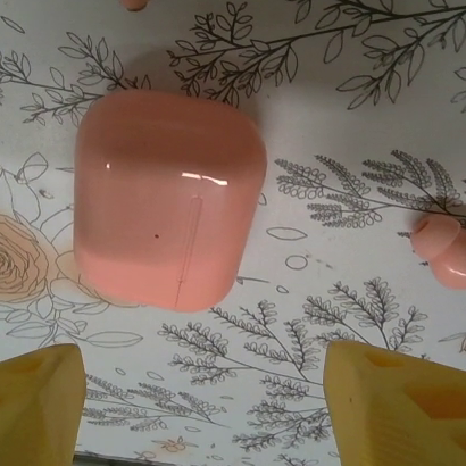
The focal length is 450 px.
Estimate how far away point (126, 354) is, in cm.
16.1
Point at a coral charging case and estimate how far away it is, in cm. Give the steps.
Pixel: (171, 167)
Endpoints: (75, 186), (252, 215)
Size in the image = √((252 - 75)² + (215 - 186)²) = 179 px
Physical size ≈ 4.2 cm
Distance = focal length × physical size / size in the image = 450 × 4.2 / 179 = 10.6 cm
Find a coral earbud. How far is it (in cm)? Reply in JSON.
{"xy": [464, 261], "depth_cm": 11.2}
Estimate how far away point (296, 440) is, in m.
0.183
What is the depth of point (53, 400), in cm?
7.6
